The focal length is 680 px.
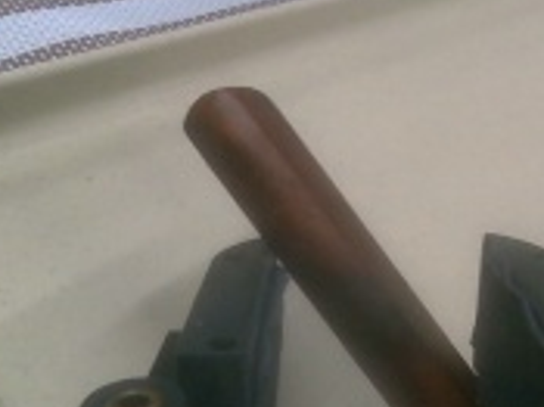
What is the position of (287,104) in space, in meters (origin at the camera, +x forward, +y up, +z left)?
(0.170, 0.024, -0.004)

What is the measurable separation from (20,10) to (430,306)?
11.6 cm

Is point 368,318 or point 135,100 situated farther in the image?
point 135,100

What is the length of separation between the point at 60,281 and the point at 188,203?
1.24 inches

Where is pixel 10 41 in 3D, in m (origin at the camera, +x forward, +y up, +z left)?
(0.157, 0.036, 0.058)

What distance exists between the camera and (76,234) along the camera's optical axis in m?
0.130

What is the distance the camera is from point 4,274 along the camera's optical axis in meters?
0.121

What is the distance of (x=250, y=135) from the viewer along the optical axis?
87 millimetres

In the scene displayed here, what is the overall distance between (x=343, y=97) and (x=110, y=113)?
0.201 feet

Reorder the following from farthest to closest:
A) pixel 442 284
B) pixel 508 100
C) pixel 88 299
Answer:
pixel 508 100 → pixel 442 284 → pixel 88 299

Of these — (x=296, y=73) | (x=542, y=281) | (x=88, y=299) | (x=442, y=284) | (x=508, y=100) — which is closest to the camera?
(x=542, y=281)

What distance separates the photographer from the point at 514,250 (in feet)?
0.308

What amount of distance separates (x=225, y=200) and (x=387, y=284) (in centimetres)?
6.5

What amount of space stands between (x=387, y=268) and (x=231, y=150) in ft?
0.084

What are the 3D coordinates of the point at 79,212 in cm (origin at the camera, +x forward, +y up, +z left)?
(13.3, -0.2, 3.7)

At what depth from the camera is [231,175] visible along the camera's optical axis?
8.8 centimetres

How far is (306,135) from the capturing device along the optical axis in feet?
0.543

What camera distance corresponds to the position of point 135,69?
154mm

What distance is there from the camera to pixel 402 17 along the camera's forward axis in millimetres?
208

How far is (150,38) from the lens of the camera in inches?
6.14

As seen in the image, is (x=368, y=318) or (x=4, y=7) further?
(x=4, y=7)

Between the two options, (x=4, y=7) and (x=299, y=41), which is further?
(x=299, y=41)

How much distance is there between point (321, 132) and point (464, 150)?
42 mm
